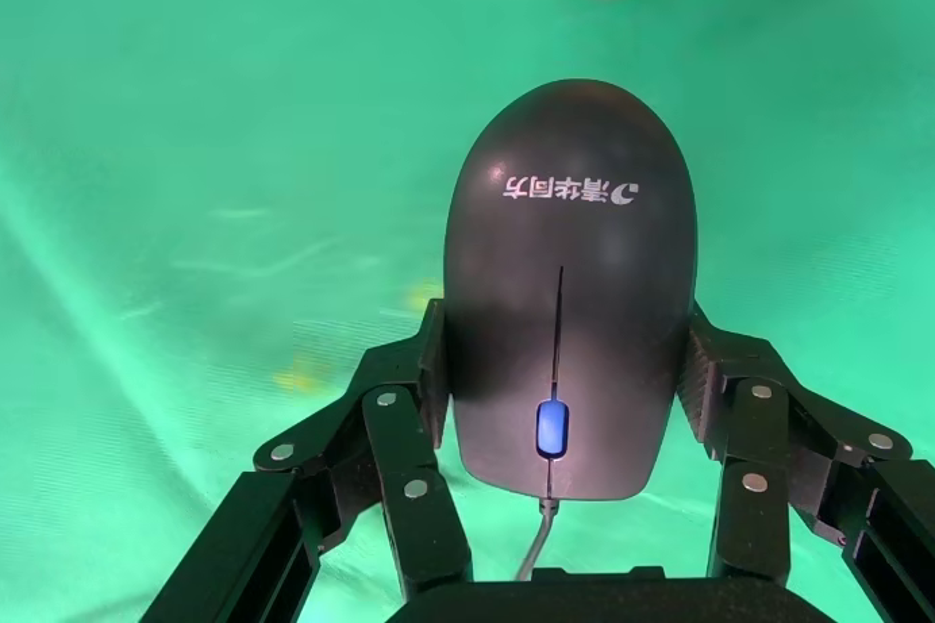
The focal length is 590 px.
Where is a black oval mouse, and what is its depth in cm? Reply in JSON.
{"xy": [569, 238], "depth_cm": 12.7}
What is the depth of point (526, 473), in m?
0.145
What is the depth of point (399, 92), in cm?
21.7
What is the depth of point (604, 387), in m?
0.136
